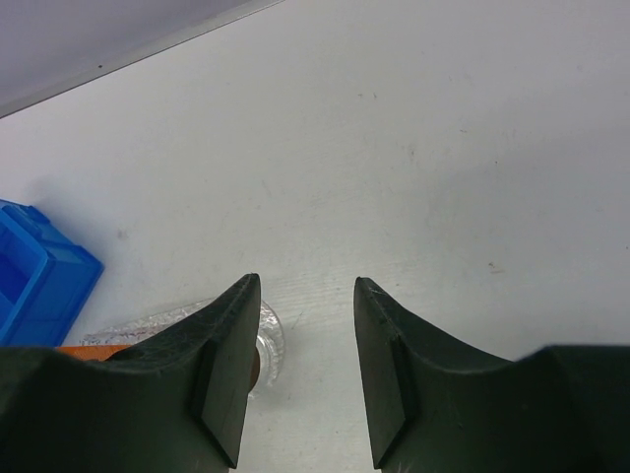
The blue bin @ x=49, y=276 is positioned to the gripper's left.
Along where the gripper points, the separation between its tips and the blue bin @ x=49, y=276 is 0.171 m.
